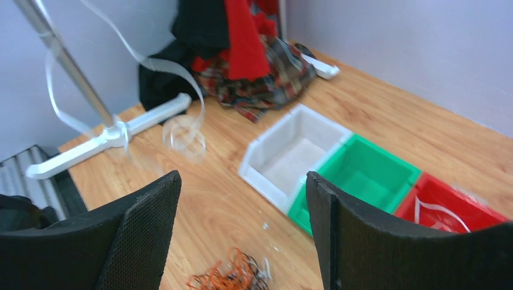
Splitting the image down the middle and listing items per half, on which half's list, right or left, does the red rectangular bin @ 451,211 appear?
Right
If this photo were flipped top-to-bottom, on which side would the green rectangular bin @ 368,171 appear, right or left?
Right
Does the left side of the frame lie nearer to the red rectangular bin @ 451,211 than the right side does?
No
